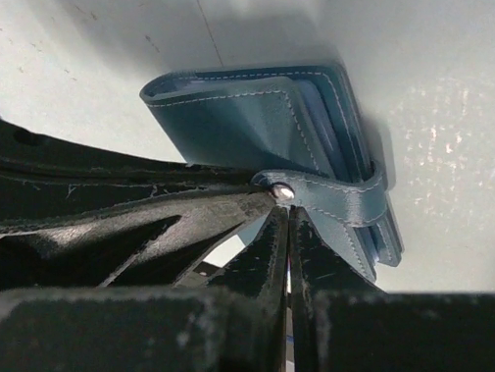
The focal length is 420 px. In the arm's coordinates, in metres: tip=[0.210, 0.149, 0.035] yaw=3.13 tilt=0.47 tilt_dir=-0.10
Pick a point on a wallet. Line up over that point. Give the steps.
Wallet: at (265, 120)
Going straight down, the gripper lands at: (319, 165)
Gap right in the image: about -0.013 m
Gap up in the image: about 0.033 m
Image right, in the arm's axes = (cos(yaw), sin(yaw)) = (cos(3.13), sin(3.13)) = (-1.000, 0.012)
Image up, in the arm's axes = (-sin(yaw), cos(yaw)) = (-0.012, -1.000)
Move = gap right * image right + gap up * image up = -0.013 * (-1.000, 0.012) + 0.033 * (-0.012, -1.000) = (0.013, -0.033) m
Target = tip + move = (0.210, 0.149) + (0.013, -0.033) = (0.223, 0.116) m
Length of the move = sqrt(0.013^2 + (-0.033)^2) = 0.035 m
Lined up before the move (within 0.02 m)? 0.035 >= 0.02, so no
